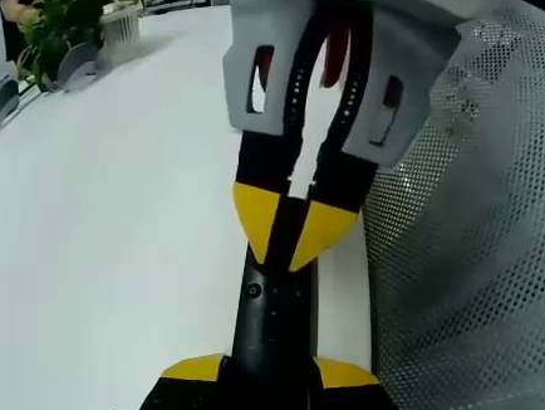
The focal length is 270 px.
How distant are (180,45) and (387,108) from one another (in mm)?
571

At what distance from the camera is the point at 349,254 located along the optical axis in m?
0.16

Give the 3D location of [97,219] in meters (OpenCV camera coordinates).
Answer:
(-0.135, 0.008, 0.173)

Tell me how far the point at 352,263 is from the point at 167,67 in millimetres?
424

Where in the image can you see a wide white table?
(83, 254)

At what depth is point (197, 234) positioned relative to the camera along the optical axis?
0.547ft

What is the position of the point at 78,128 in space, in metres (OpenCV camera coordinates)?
(-0.249, -0.104, 0.266)

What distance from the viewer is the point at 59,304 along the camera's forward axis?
0.12 metres

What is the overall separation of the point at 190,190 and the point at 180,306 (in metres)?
0.09

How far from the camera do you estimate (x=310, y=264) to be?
139 millimetres

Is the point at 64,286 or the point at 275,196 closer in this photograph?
the point at 275,196

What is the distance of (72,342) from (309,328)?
0.468 ft

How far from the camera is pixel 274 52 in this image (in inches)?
3.25

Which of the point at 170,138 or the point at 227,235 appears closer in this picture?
the point at 227,235

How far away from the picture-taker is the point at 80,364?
0.10 metres

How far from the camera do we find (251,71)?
8.9cm

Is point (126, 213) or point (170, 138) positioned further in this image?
point (170, 138)

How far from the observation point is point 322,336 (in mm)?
126

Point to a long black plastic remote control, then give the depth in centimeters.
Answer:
(271, 355), 10.6 centimeters
